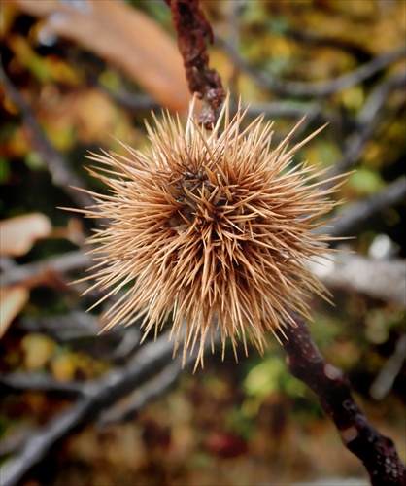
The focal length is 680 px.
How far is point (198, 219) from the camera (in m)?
0.12
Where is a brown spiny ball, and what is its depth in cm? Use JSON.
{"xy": [208, 232], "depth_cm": 11.7}
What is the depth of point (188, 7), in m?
0.13
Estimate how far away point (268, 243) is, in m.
0.12
